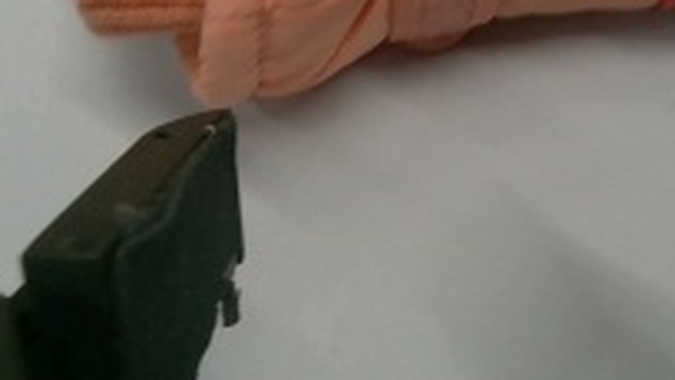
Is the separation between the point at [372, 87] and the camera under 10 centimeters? No.
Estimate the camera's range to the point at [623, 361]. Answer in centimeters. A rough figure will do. 13 centimeters.
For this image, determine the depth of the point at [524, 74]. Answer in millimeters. 161 millimeters.
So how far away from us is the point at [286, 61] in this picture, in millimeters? 142 millimeters.
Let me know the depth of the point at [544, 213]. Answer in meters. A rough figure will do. 0.15 meters.
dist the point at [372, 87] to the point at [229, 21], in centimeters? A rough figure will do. 4 centimeters.
